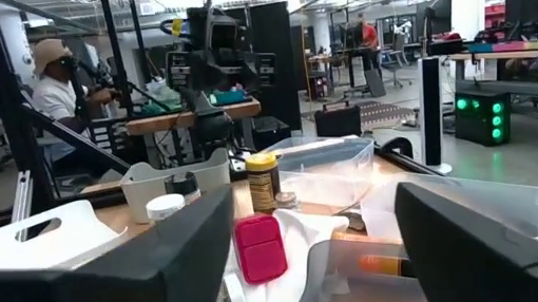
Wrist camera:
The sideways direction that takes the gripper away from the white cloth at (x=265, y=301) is right.
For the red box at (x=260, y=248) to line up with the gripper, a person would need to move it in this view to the right.
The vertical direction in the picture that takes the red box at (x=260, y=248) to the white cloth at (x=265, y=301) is down.
